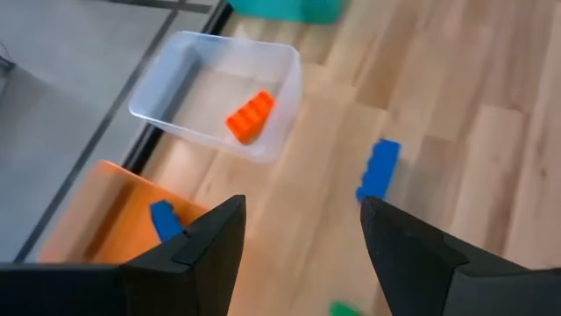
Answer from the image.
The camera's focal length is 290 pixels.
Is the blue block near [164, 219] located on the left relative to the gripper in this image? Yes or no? Yes
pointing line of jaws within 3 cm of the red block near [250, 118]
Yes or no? No
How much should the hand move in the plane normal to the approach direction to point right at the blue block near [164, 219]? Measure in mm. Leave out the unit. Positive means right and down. -140, 110
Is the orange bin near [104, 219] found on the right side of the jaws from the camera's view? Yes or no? No
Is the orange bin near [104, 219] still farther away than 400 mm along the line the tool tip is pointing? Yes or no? No
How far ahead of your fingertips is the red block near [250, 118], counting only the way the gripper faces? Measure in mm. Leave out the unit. 237
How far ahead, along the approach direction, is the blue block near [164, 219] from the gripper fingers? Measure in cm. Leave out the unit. 17.2
